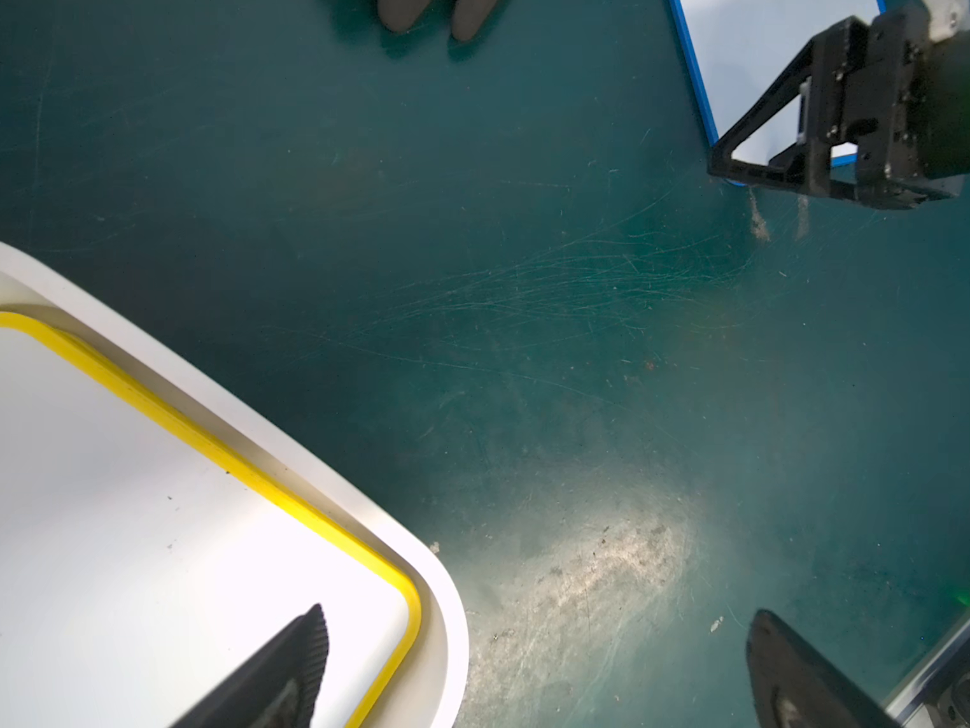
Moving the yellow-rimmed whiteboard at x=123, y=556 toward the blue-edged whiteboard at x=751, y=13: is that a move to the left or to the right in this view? right
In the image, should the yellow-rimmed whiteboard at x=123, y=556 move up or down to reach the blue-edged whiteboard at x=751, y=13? up
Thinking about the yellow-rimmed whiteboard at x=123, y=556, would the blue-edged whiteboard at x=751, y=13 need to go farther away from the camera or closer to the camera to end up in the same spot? closer
